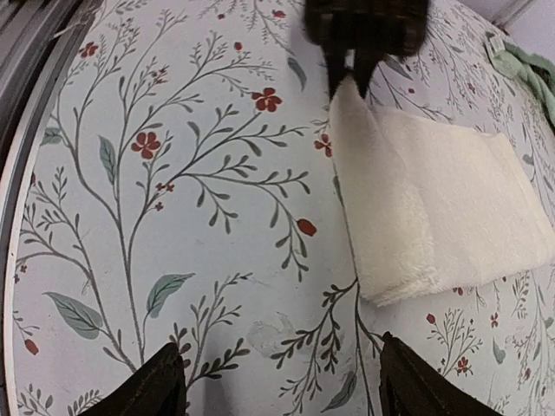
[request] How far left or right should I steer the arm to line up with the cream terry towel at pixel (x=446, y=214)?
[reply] right: 4.3 inches
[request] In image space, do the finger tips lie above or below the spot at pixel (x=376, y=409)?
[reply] above
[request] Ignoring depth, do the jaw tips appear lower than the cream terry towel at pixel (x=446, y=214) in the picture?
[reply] yes
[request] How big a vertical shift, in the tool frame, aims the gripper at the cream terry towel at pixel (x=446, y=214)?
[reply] up: 0.3 inches
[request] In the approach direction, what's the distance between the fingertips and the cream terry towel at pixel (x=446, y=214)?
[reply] 3.6 inches
